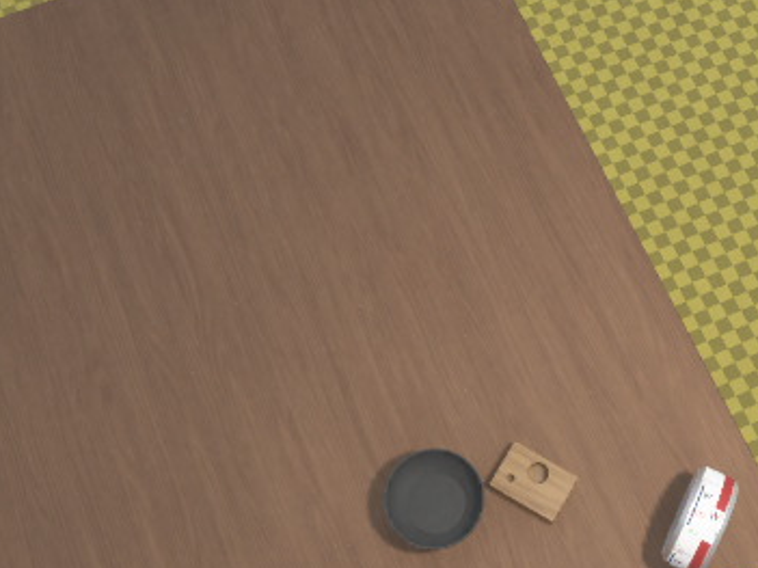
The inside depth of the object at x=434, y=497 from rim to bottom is 2.3 centimeters.
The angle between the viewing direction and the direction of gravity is 22 deg.
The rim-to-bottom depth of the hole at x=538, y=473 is 1.2 centimeters.
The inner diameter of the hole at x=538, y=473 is 1.9 centimeters.
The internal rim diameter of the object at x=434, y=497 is 8.3 centimeters.
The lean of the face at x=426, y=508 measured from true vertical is 90 deg.
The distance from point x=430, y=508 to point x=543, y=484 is 9.9 centimeters.
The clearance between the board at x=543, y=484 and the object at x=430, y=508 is 0.8 centimeters.
